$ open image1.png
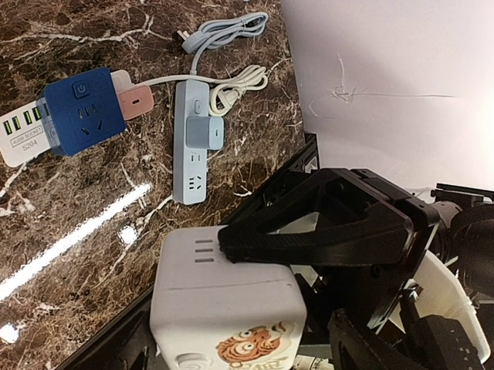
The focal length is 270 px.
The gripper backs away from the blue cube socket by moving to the right.
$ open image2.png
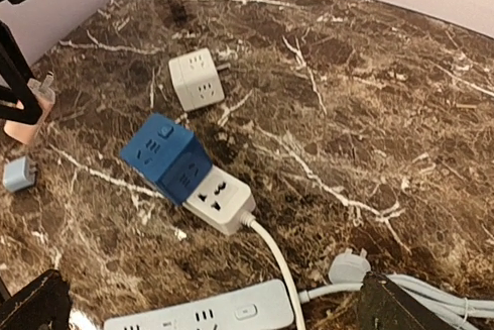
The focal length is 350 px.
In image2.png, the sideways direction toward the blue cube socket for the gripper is left.
